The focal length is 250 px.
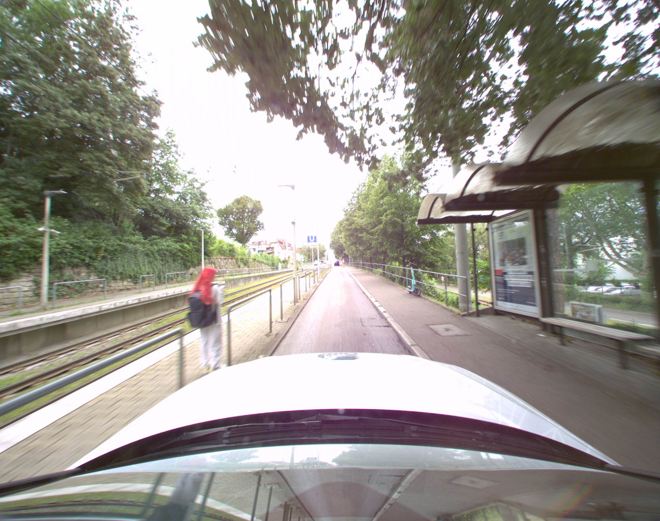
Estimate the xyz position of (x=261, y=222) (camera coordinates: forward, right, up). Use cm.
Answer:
(4964, -1462, 715)

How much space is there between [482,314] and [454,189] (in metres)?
3.41

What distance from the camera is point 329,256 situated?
215 feet

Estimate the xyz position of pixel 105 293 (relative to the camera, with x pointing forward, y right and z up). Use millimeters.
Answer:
(11262, -10445, -1557)

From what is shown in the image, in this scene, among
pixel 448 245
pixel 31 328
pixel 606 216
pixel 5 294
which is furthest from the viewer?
pixel 448 245

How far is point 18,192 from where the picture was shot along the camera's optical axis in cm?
1116

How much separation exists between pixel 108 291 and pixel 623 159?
19262mm

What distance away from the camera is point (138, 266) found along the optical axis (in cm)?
1554

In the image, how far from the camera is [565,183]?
117 inches

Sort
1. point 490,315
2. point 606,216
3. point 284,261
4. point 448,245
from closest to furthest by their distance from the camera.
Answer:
point 490,315, point 606,216, point 284,261, point 448,245

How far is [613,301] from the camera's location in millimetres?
27680

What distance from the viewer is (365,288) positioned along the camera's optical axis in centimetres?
1247

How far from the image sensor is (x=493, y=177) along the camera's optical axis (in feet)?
9.88

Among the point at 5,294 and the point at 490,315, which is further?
the point at 5,294

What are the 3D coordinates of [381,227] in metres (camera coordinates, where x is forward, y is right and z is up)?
(13.31, 2.51, 1.69)

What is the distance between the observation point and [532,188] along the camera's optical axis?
2992 mm

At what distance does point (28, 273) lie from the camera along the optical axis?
10207 millimetres

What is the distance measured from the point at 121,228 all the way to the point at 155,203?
2998 mm

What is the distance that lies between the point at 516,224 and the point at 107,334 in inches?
506

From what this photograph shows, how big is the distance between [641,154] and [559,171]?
0.82m

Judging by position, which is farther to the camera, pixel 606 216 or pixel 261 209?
pixel 261 209

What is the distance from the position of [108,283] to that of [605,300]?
46260mm

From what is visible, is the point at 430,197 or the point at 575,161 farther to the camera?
the point at 430,197
